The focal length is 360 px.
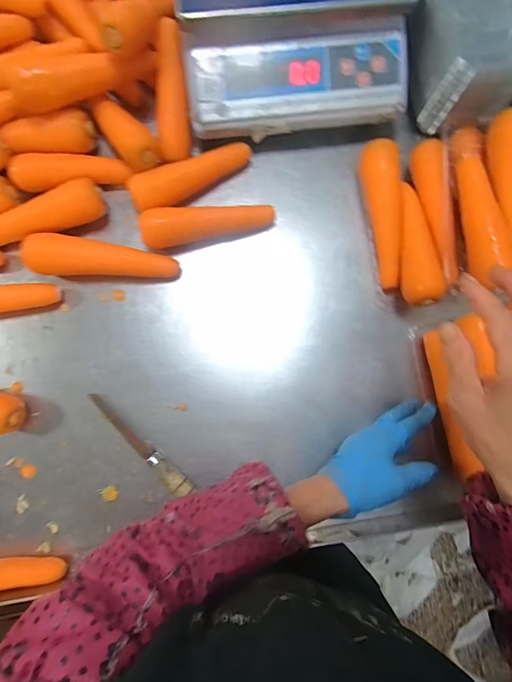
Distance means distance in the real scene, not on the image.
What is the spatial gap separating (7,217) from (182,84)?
276 millimetres

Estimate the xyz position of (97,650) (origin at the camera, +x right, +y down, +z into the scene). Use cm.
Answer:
(-10.2, 20.0, 23.0)

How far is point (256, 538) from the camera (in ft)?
0.99

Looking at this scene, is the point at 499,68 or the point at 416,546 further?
the point at 416,546

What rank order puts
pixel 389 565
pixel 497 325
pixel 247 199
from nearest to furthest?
pixel 497 325 < pixel 247 199 < pixel 389 565

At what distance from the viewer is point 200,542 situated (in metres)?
0.30

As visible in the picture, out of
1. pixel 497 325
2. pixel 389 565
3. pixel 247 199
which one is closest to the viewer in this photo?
pixel 497 325

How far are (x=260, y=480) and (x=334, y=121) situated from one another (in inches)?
17.52

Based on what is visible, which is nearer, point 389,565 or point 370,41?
point 370,41

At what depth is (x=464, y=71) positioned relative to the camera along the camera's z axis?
409mm

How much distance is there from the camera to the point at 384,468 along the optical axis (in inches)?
13.57

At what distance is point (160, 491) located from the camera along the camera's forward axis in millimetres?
436

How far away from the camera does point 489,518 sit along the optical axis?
0.958ft

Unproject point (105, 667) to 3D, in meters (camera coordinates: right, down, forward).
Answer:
(-0.095, 0.206, 0.225)

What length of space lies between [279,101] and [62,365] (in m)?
0.43

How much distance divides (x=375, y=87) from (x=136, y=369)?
1.554 feet

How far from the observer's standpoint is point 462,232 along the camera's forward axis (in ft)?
1.44

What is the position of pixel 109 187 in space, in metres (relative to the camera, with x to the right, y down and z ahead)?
(-0.201, -0.210, 0.488)

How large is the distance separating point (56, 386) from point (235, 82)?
442 mm

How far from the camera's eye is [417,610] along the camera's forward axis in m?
1.22

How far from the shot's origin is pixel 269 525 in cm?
30.2

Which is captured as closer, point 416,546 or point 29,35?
point 29,35

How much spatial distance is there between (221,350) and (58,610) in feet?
0.98
